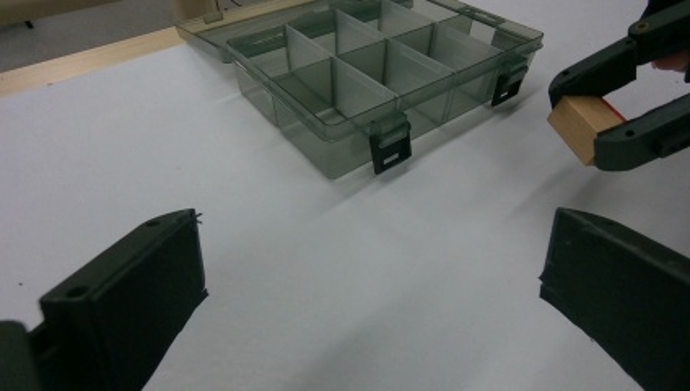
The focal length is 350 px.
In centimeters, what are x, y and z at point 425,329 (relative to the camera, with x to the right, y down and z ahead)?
(3.6, 6.0, 15.7)

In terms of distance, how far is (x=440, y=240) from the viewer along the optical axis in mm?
190

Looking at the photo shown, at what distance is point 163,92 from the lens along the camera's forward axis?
0.924 feet

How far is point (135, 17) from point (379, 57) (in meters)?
2.369

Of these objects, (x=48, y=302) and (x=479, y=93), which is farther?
(x=479, y=93)

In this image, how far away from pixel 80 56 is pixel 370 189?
0.356 metres

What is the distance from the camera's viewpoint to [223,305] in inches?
6.42

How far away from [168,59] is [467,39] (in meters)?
0.258

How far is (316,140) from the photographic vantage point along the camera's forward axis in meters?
0.202

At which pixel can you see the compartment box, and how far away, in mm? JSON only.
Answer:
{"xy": [358, 74], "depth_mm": 222}

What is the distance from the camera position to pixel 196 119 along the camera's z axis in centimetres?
25.8

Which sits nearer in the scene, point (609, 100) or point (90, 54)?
point (609, 100)

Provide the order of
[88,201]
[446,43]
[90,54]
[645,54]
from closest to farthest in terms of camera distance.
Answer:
[645,54] < [88,201] < [446,43] < [90,54]

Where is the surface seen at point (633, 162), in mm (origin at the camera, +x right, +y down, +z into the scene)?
(122, -14, 148)

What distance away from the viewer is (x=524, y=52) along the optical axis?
25.0 cm

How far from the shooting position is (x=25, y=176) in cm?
21.6

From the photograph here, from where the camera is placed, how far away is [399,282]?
173 mm

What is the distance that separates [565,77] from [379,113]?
0.094 m
